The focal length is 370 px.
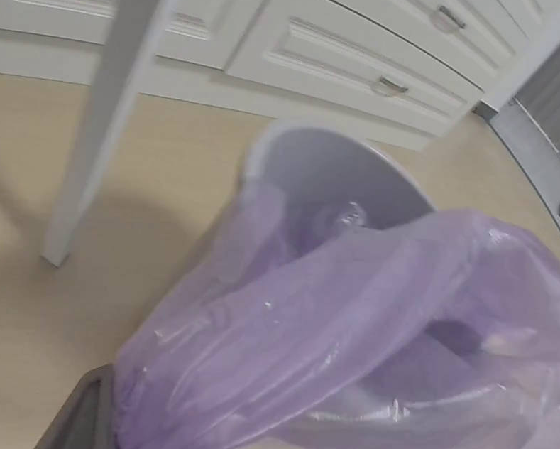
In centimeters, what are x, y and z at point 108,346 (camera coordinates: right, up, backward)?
(-15.6, -12.3, -32.4)

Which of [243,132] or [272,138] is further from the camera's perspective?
[243,132]

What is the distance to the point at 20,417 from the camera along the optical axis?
0.24 meters

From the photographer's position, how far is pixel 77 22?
39.3 cm

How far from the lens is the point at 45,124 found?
16.05 inches

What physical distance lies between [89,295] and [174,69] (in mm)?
389

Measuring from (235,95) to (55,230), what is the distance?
1.498 feet

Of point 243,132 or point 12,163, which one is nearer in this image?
point 12,163

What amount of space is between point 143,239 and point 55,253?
0.12 m

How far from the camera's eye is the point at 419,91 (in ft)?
2.87

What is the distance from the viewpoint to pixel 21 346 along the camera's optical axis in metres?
0.27

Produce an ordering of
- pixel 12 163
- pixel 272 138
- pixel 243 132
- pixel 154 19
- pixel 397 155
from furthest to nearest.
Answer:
1. pixel 397 155
2. pixel 243 132
3. pixel 12 163
4. pixel 272 138
5. pixel 154 19

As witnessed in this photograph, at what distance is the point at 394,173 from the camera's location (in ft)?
1.11

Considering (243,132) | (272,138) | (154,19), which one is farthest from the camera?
(243,132)

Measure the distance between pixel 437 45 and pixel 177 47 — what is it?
1.833 feet

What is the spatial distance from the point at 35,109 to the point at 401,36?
0.67 metres

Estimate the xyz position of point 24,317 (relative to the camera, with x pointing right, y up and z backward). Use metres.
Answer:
(-0.226, -0.095, -0.280)

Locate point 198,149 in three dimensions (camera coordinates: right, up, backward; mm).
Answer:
(-124, 118, -568)

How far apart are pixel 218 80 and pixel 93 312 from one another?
1.460 feet

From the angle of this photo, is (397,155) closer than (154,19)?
No

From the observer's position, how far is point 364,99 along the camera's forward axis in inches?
32.16

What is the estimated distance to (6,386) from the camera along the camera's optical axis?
0.795 feet

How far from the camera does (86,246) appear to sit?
0.36 metres
